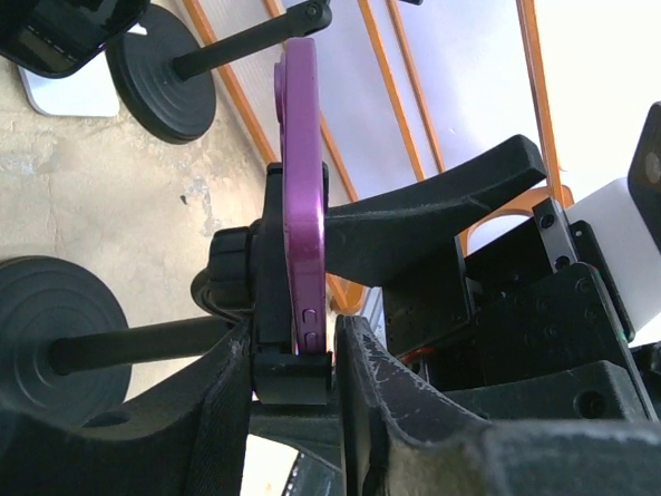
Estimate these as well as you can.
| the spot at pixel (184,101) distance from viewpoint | 390 mm |
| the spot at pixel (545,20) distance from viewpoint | 617 mm |
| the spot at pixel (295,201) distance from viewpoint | 103 mm |
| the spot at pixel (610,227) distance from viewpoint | 175 mm |
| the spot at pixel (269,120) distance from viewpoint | 547 mm |
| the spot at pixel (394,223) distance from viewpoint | 198 mm |
